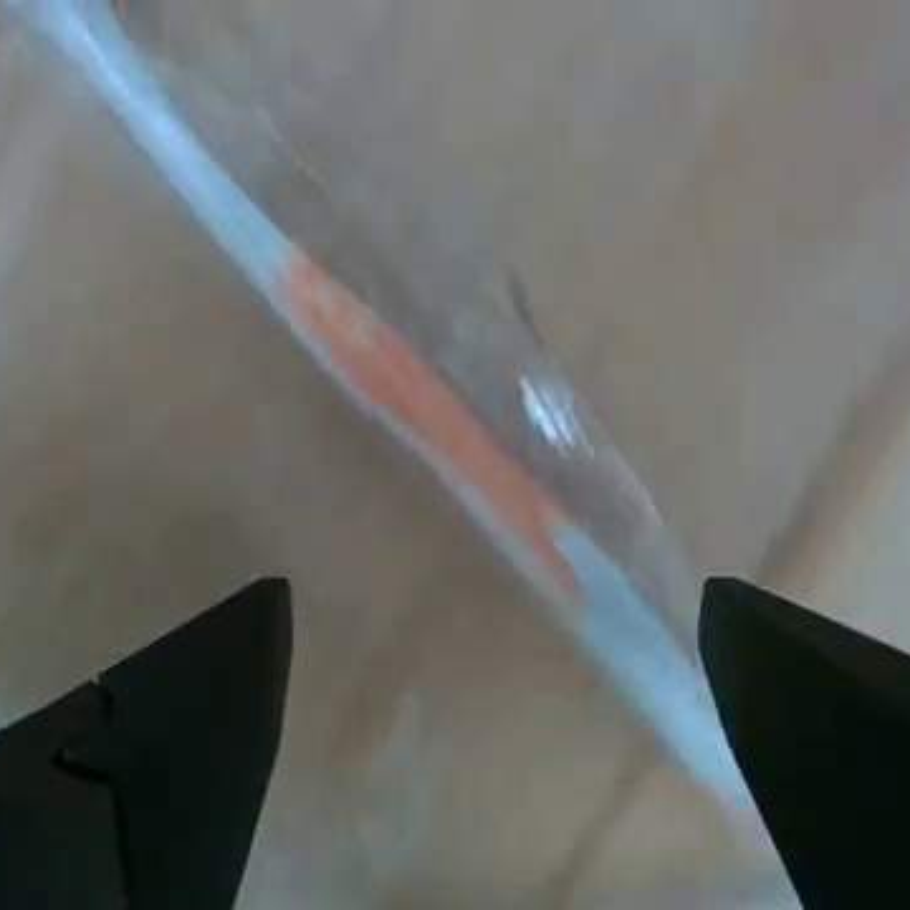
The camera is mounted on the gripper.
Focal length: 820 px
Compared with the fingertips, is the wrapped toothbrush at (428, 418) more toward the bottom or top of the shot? top
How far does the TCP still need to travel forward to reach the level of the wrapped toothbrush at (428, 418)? 1.5 centimetres
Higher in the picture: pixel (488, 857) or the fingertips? the fingertips
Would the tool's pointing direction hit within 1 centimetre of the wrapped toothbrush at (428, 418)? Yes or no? no
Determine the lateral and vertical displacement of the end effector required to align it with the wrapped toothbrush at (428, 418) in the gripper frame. 0.9 centimetres to the left, 2.2 centimetres up
